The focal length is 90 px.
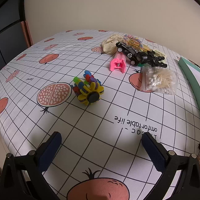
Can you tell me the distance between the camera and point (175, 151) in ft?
0.272

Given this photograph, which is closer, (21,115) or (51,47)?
(21,115)

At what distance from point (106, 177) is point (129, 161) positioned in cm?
3.2

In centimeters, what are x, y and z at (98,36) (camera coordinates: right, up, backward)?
(-0.6, 31.9, -39.2)

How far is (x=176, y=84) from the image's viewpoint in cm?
14.9

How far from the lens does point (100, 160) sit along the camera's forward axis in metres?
0.087

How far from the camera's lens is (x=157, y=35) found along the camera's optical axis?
38.5cm

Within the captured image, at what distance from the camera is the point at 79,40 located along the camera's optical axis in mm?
346

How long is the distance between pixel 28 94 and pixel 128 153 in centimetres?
19.7

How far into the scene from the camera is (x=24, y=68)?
0.225m

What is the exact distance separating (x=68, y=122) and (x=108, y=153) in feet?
0.208

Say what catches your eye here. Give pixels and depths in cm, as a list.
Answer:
- cotton-swab bag (160,81): 14.6 cm

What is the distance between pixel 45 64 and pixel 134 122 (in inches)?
9.95

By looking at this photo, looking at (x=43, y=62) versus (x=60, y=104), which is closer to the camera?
(x=60, y=104)

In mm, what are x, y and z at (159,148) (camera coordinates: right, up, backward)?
(55, -44, -66)

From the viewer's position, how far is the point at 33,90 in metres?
0.155

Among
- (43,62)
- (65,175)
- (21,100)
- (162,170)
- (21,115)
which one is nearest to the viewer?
(162,170)

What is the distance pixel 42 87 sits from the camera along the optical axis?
0.160 metres
